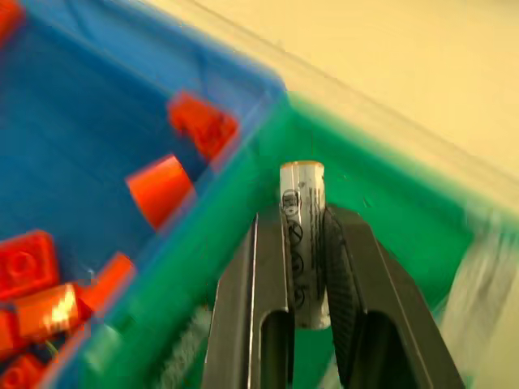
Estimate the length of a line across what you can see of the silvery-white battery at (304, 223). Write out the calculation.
Real size ≈ 4.7 cm
Endpoints: (301, 161), (309, 328)
Size in the image = √((309 - 301)² + (328 - 161)²) = 167 px
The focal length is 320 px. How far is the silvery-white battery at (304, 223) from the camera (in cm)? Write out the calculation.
Distance from the camera = focal length · real size / size in the image = 320 · 4.7 / 167 = 9.0 cm
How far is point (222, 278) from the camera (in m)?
0.066
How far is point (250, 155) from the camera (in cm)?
14.4
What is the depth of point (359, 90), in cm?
23.1
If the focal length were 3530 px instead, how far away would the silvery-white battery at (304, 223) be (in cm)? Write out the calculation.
Distance from the camera = focal length · real size / size in the image = 3530 · 4.7 / 167 = 99.3 cm
